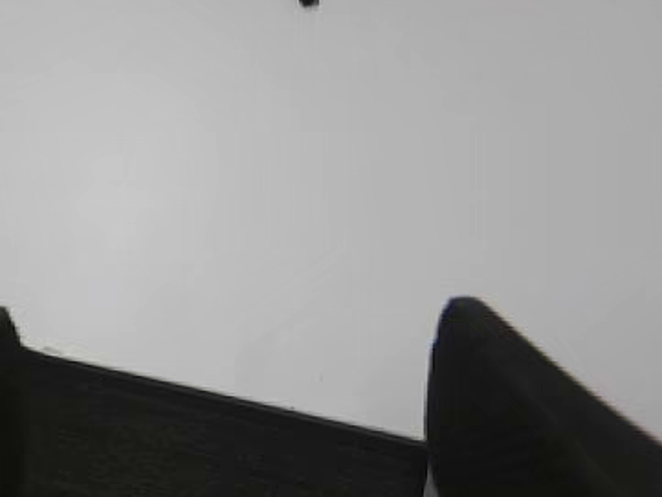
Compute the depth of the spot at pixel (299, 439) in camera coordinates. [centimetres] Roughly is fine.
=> 102 centimetres.
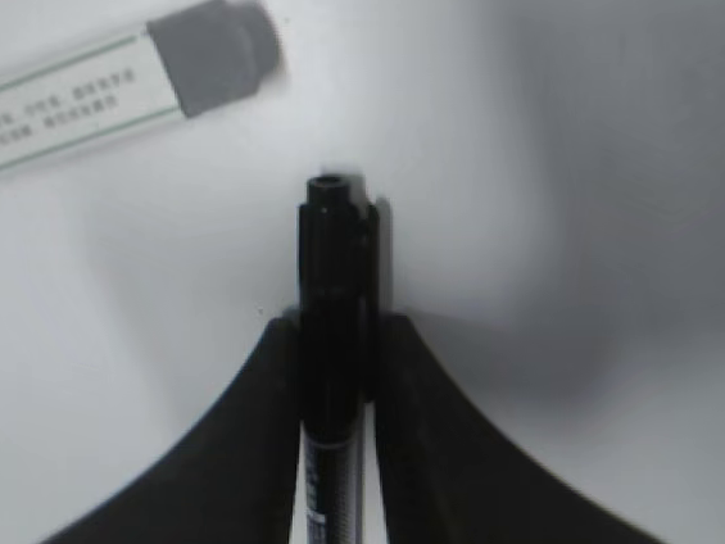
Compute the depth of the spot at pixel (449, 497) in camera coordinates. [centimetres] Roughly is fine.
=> 7 centimetres.
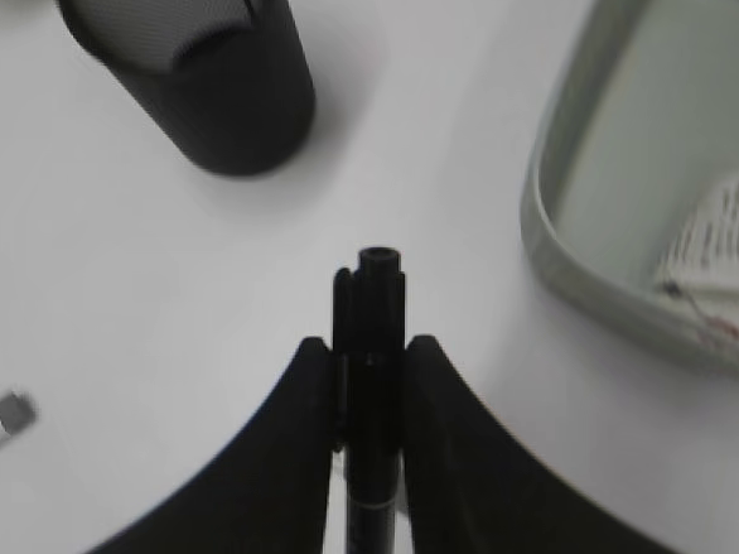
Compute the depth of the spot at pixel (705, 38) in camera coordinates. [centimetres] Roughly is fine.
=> 32 centimetres.
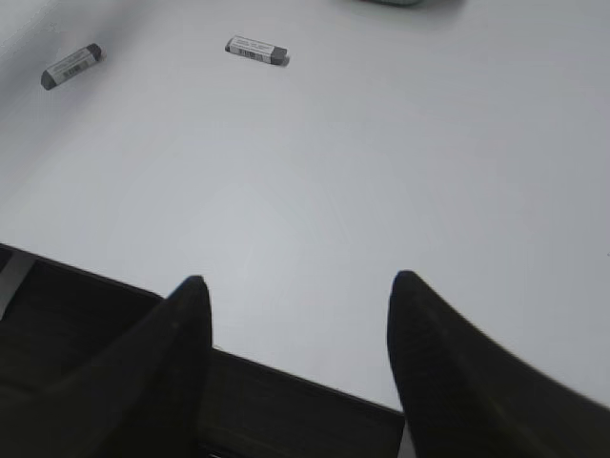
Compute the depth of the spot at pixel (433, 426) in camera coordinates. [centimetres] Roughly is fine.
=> 9 centimetres.
